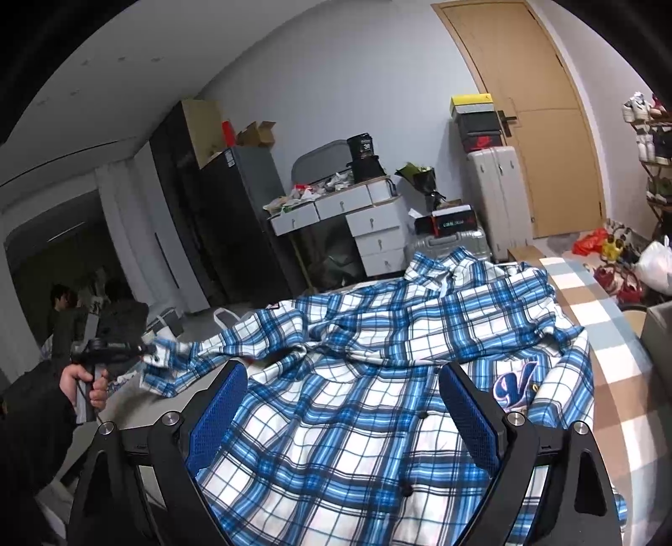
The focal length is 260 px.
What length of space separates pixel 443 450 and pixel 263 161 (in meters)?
2.25

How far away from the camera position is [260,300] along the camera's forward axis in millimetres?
2213

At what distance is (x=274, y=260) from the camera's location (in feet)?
6.36

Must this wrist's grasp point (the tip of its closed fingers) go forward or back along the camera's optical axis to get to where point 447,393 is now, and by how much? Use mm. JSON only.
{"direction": "back", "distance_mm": 32}

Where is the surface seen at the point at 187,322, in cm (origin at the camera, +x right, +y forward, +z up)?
(-179.0, 259.1, -36.3)

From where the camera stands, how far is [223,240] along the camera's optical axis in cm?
206.3

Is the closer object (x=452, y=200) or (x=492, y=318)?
(x=492, y=318)

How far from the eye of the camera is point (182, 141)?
176.0cm

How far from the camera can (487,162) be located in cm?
110.5

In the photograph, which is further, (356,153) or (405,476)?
(356,153)

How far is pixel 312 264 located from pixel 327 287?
228 mm

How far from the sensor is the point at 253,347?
0.47m

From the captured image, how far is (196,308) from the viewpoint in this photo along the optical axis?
268.5 cm

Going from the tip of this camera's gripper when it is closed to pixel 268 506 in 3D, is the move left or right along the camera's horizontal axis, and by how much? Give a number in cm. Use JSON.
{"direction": "left", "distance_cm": 7.7}

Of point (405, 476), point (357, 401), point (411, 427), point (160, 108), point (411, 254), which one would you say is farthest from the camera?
point (160, 108)

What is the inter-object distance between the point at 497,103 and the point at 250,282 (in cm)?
245.2

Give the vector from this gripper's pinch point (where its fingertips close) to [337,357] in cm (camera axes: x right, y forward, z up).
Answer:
(-1.1, 27.1, -6.8)

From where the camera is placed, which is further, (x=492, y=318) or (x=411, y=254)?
(x=411, y=254)

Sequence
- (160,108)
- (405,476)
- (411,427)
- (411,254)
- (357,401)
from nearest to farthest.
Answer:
(405,476) → (411,427) → (357,401) → (411,254) → (160,108)

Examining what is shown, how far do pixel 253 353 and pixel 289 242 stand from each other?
166.0 centimetres

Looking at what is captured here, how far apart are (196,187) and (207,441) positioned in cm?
245.7

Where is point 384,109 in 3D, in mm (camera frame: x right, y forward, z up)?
(307, 1562, 1345)

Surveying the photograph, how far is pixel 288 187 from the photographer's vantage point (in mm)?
2107

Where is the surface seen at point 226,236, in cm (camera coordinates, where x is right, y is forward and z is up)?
(-99.5, 202.0, 46.8)

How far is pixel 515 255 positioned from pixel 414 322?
1.05m

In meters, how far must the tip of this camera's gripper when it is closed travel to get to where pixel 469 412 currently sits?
0.07

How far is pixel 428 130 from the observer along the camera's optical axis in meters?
1.53
